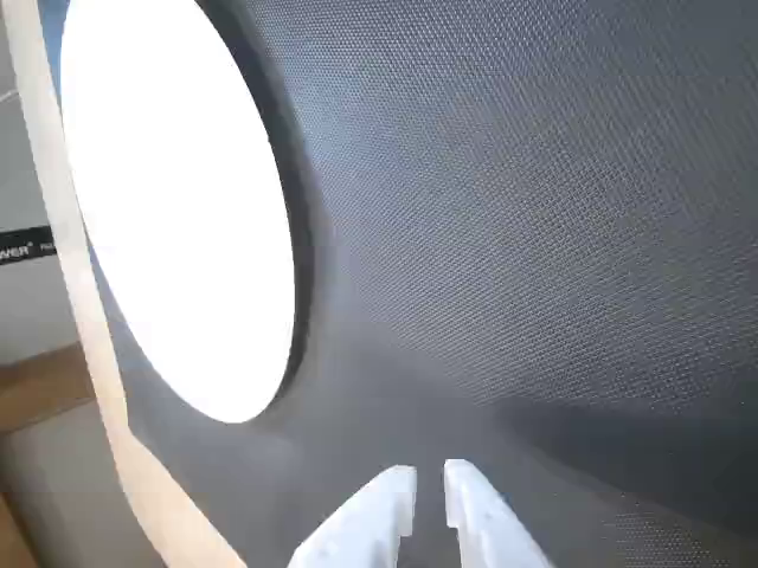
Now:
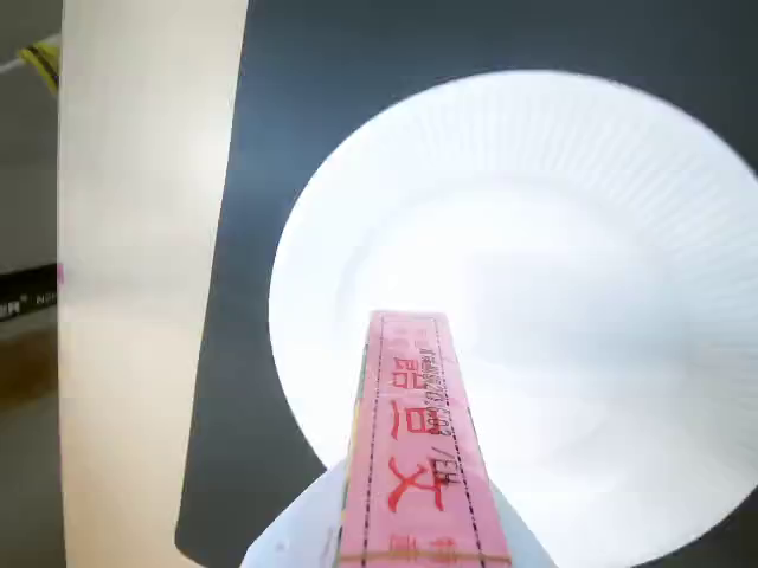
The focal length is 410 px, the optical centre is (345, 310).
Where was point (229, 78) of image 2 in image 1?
out of view
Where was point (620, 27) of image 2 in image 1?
out of view
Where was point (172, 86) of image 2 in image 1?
out of view
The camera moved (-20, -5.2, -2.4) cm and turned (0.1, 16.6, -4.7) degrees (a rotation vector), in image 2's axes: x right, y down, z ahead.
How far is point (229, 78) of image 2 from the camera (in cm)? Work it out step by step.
Same point in image 1: out of view, so can't triangulate
Depth by eye: about 19.4 cm
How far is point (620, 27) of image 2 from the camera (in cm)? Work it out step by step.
Same point in image 1: out of view, so can't triangulate
Depth by eye: about 13.6 cm
